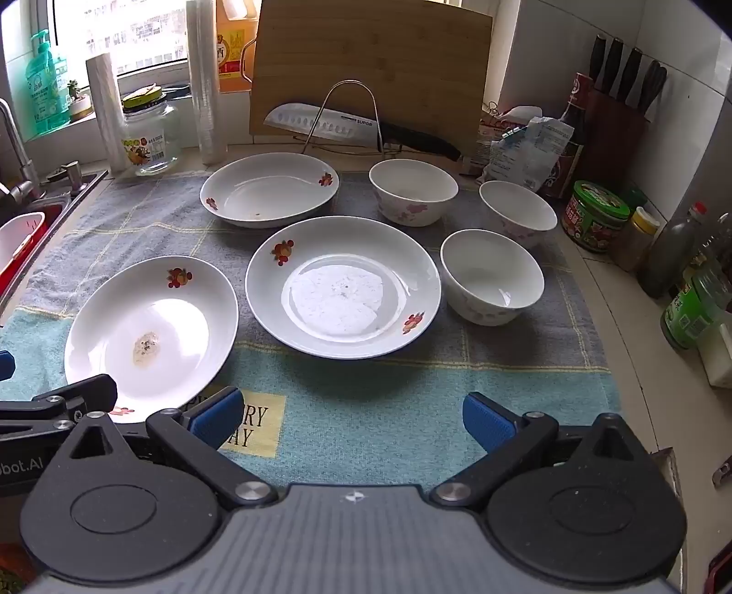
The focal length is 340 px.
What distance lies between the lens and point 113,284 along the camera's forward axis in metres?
0.291

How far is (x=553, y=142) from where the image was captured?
0.412 m

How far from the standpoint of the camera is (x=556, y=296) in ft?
1.182

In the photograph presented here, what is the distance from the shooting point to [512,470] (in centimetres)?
6.2

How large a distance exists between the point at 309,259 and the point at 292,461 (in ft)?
0.679

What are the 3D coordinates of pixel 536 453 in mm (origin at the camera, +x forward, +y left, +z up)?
(69, -44, -34)

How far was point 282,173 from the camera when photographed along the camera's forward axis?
1.522ft

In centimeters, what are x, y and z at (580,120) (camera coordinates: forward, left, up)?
(38.3, -35.7, 30.6)

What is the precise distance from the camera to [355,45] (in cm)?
38.5

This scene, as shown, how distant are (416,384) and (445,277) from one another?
101mm

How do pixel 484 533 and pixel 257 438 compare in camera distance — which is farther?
pixel 257 438

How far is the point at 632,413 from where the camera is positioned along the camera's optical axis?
0.266 meters

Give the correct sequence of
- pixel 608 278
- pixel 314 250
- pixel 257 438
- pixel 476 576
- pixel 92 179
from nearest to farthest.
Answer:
pixel 476 576 → pixel 257 438 → pixel 314 250 → pixel 608 278 → pixel 92 179

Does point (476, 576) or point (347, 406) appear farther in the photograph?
point (347, 406)

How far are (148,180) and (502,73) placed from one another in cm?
63.6

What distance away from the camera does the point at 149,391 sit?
0.820ft

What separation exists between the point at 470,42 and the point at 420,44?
8.0 centimetres

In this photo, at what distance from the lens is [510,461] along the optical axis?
0.209 feet

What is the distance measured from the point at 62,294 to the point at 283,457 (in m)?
0.350

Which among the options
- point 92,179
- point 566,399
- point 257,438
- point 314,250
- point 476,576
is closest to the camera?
point 476,576

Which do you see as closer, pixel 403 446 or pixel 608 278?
pixel 403 446

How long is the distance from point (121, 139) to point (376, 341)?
23.78 inches

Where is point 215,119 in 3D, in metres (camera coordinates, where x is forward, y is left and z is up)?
(0.458, 0.227, 0.318)
